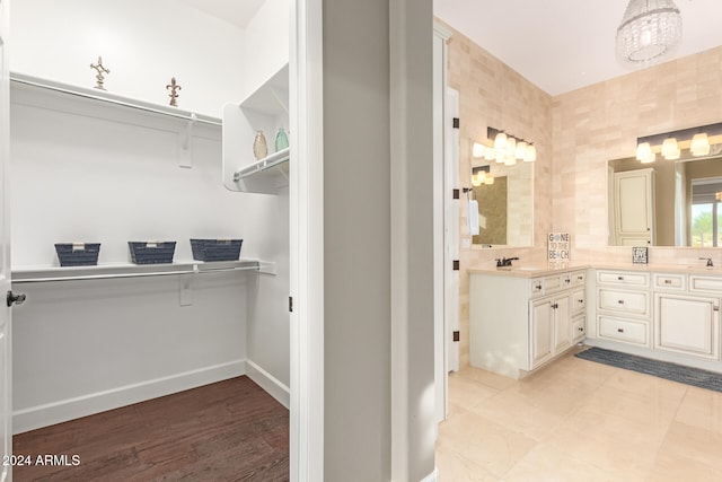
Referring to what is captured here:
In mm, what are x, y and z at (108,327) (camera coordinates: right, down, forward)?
(-1711, 590, 2350)

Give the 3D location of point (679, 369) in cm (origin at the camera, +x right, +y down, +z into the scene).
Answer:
(288, 116, 313)

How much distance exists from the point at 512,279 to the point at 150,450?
2.80 m

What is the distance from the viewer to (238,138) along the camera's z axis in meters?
2.52

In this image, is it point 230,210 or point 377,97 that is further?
point 230,210

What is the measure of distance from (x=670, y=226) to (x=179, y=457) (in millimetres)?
4821

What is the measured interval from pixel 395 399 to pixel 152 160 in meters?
2.35

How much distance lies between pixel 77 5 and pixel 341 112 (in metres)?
2.21

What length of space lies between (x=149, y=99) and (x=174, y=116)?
30cm

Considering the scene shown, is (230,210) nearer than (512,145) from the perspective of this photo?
Yes

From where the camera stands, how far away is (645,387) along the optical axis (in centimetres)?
273

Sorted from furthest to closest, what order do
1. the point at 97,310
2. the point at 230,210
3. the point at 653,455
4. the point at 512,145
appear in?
1. the point at 512,145
2. the point at 230,210
3. the point at 97,310
4. the point at 653,455

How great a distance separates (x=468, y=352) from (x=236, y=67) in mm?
3319

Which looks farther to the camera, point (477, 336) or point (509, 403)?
point (477, 336)

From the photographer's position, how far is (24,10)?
208 centimetres

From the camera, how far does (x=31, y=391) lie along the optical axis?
2076 mm

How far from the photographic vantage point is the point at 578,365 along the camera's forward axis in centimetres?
324

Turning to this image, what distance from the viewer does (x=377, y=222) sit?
4.95ft

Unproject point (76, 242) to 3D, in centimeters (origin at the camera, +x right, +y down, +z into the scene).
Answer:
(-184, 1, 223)

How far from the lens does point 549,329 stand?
3.12m

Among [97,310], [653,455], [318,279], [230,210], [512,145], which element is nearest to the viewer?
[318,279]

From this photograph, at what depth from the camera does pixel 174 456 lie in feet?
6.10

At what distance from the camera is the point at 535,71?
388 cm
